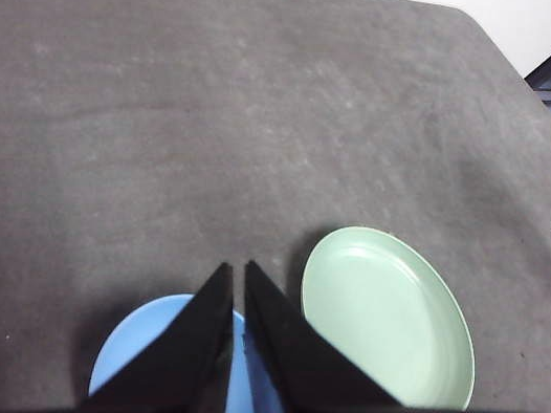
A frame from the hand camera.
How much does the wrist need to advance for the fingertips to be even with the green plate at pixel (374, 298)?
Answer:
0.308 meters
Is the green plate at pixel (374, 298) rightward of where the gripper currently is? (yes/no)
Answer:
yes
